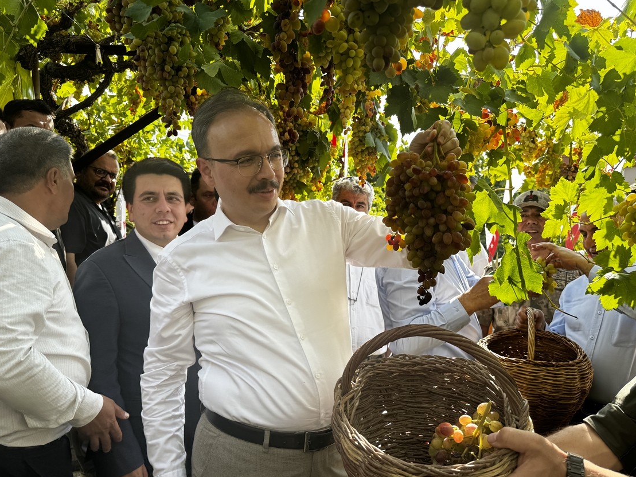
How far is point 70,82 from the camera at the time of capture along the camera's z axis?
17.9 feet

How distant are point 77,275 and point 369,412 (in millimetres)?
1744

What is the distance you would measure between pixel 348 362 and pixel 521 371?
1.46 m

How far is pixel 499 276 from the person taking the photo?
5.43 feet

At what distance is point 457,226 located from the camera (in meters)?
1.23

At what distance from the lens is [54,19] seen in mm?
3814

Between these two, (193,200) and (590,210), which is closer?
(590,210)

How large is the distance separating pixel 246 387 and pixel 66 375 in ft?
2.90

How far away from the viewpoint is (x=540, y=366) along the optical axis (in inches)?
104

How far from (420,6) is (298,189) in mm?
1884

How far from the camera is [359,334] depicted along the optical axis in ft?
11.2

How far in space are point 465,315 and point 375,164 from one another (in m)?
0.93

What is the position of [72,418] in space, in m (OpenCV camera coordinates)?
(-0.97, 0.71, 2.07)

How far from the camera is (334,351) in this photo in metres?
1.84

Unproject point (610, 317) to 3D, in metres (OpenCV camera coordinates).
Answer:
(1.84, 0.50, 3.23)

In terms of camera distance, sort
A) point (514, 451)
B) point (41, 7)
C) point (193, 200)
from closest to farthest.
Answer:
point (514, 451) → point (41, 7) → point (193, 200)

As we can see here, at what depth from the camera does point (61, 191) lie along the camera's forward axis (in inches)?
97.2

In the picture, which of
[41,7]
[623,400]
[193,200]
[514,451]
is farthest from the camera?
[193,200]

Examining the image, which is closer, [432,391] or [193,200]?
[432,391]

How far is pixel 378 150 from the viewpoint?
2436mm

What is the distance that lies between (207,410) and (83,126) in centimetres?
640

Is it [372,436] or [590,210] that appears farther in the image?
[590,210]

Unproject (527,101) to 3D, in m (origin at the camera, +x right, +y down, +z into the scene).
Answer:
(0.65, -0.43, 1.59)
